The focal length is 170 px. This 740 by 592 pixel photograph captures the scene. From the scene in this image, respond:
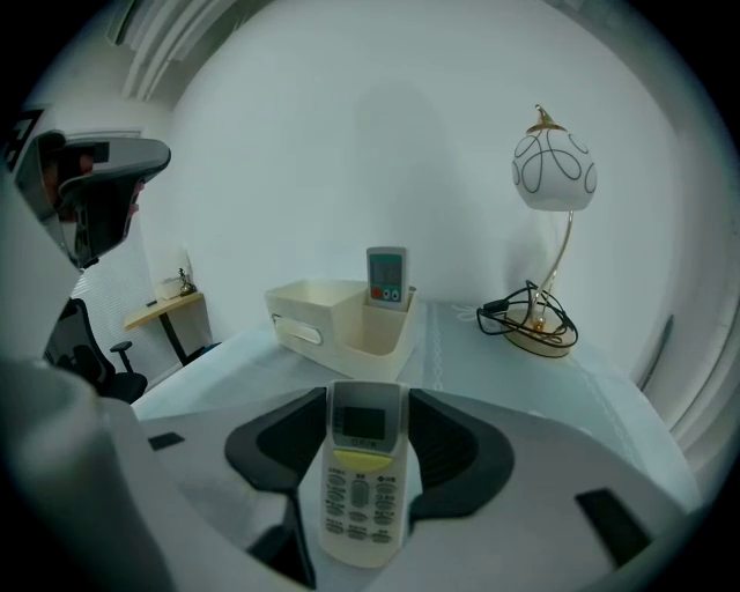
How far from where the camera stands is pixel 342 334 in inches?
8.75

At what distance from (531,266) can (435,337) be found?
0.33 metres

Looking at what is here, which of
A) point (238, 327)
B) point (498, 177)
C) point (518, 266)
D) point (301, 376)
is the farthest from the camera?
point (238, 327)

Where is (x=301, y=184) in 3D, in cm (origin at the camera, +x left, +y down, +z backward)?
(22.1, -37.8, -48.1)

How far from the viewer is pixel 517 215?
325 millimetres

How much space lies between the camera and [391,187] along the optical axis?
407 mm

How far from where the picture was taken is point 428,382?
0.699ft

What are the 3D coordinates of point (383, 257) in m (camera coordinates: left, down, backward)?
(-0.017, -0.057, -0.219)

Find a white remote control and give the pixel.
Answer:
(364, 487)

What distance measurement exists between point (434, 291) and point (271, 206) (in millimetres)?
635

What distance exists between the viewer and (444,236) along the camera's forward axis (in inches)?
16.08

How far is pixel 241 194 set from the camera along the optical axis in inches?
22.69

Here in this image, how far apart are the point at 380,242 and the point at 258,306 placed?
67.5 centimetres

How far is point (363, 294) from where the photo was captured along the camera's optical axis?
0.25m

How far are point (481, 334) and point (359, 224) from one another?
41.2cm

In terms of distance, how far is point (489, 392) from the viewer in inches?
7.16

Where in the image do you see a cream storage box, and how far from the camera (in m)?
(330,318), 0.203 m

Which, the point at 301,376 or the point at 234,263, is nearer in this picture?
the point at 301,376

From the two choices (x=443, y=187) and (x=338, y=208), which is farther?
(x=338, y=208)
